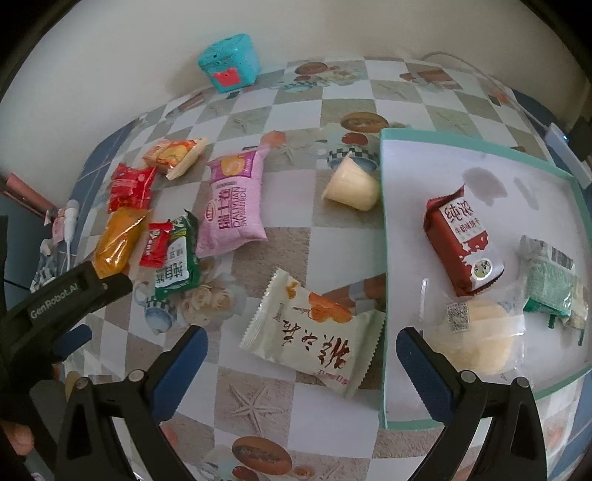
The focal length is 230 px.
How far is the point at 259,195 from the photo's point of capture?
0.18 meters

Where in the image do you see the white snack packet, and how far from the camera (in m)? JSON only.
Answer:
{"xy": [314, 329], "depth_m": 0.139}

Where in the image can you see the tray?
(384, 237)

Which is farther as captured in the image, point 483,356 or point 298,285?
point 298,285

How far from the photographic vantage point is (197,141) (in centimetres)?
22.5

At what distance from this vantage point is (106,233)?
0.619ft

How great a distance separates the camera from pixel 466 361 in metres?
0.10

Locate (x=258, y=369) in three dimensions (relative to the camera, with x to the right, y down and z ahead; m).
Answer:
(-0.032, 0.083, 0.158)

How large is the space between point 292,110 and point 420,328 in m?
0.27

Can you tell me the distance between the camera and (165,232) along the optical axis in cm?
17.5

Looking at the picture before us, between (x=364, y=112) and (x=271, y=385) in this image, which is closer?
(x=271, y=385)

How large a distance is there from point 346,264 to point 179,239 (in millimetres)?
143

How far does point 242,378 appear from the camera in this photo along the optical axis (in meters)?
0.16

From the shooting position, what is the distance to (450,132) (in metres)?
0.18

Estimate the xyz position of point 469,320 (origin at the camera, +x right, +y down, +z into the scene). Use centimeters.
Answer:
(9.8, 3.4, 10.1)

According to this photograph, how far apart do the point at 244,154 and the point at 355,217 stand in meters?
0.11

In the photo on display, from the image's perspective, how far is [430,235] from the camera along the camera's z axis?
0.15 metres

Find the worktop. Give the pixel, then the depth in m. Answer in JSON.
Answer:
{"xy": [332, 229], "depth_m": 0.179}

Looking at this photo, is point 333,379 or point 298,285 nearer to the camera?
point 333,379

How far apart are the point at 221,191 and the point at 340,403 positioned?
7.32 inches
